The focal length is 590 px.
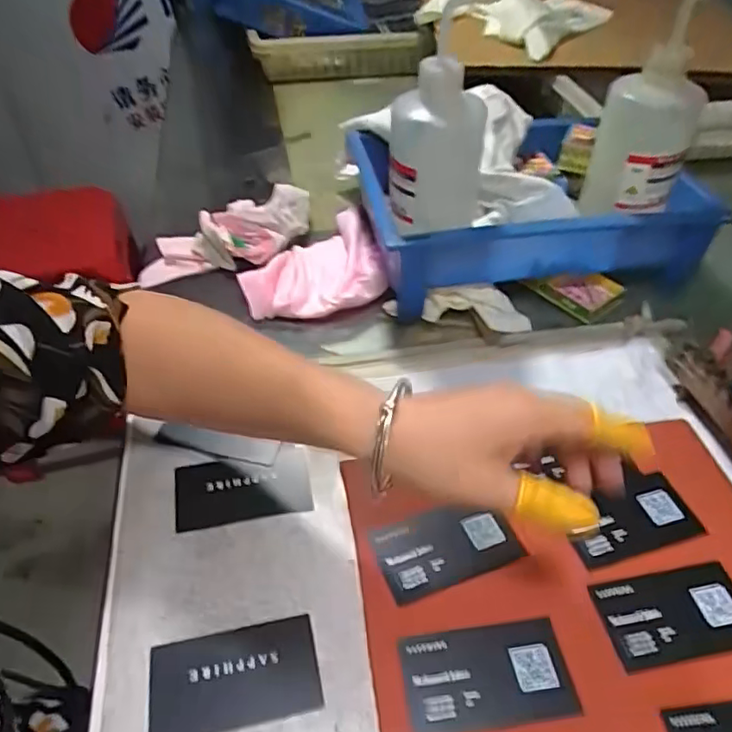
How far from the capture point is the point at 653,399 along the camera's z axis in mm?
466

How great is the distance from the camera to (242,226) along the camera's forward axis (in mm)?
608

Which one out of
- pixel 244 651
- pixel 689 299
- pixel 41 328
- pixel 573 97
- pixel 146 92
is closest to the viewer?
pixel 41 328

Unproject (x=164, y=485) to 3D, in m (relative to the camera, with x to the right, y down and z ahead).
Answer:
(-0.137, 0.081, 0.401)

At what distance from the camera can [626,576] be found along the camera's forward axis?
1.164 feet

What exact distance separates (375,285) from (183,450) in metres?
0.23

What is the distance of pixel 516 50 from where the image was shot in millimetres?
832

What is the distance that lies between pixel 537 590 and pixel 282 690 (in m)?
0.15

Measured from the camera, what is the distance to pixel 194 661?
320 millimetres

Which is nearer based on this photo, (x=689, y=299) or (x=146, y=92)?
(x=689, y=299)

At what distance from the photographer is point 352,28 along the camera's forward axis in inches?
42.59

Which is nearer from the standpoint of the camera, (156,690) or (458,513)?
(156,690)

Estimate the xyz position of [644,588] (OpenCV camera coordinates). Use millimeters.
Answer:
(164, 131, 349)

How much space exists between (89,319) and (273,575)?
0.598 feet

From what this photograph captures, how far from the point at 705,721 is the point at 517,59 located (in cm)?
79.6

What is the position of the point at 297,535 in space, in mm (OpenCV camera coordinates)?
(-44, 108, 377)

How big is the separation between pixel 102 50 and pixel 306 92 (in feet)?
3.05

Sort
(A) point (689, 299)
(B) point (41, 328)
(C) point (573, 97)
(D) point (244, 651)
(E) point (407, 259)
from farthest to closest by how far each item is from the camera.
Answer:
(C) point (573, 97)
(A) point (689, 299)
(E) point (407, 259)
(D) point (244, 651)
(B) point (41, 328)

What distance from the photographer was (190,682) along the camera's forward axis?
31.3 centimetres

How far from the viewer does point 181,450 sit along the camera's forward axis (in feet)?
1.38

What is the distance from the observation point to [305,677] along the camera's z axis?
318 mm

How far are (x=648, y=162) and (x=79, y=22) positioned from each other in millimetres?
1671

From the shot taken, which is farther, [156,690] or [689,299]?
[689,299]
